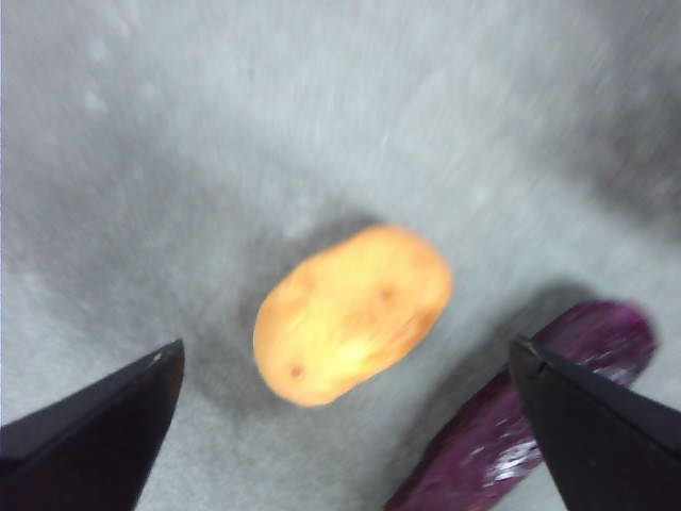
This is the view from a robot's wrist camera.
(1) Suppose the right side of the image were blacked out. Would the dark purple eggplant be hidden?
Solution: yes
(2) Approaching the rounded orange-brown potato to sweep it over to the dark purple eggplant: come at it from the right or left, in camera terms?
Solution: left
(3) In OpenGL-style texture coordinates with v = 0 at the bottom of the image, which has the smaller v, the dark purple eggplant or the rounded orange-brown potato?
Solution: the dark purple eggplant
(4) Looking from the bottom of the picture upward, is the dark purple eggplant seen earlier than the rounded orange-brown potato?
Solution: yes
